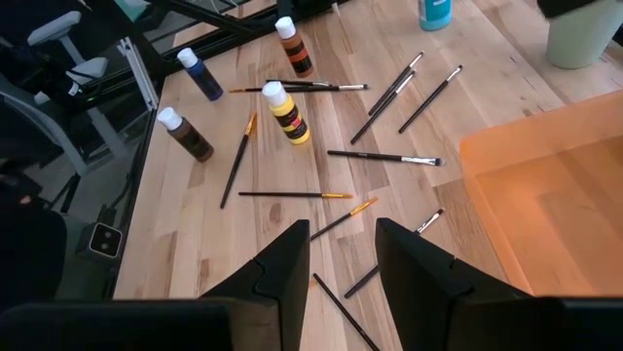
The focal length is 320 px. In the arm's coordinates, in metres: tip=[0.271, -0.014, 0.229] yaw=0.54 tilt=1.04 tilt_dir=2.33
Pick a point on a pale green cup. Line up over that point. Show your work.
Pale green cup: pixel (582, 30)
Where the gripper would land: (421, 343)
Error right in the picture ≈ 0.233 m
Error up in the picture ≈ 0.288 m
Picture right, in the arm's axes = (cos(yaw), sin(yaw)) = (cos(0.54), sin(0.54)) = (0.858, 0.514)
Picture up, in the arm's axes = (-sin(yaw), cos(yaw)) = (-0.514, 0.858)
Move = error right * picture right + error up * picture up = 0.233 * (0.858, 0.514) + 0.288 * (-0.514, 0.858) = (0.052, 0.367) m
New position = tip + move = (0.271, -0.014) + (0.052, 0.367) = (0.323, 0.353) m
Length of the move = sqrt(0.052^2 + 0.367^2) = 0.371 m
Already lined up (within 0.02 m)? 0.371 >= 0.02, so no
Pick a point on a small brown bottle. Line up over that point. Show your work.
Small brown bottle: pixel (178, 126)
Where the gripper would land: (421, 343)
Error right in the picture ≈ -0.278 m
Error up in the picture ≈ 0.280 m
Picture right, in the arm's axes = (cos(yaw), sin(yaw)) = (cos(0.54), sin(0.54)) = (0.858, 0.514)
Picture up, in the arm's axes = (-sin(yaw), cos(yaw)) = (-0.514, 0.858)
Move = error right * picture right + error up * picture up = -0.278 * (0.858, 0.514) + 0.280 * (-0.514, 0.858) = (-0.382, 0.097) m
New position = tip + move = (0.271, -0.014) + (-0.382, 0.097) = (-0.111, 0.083) m
Length of the move = sqrt((-0.382)^2 + 0.097^2) = 0.394 m
Already lined up (within 0.02 m)? 0.394 >= 0.02, so no
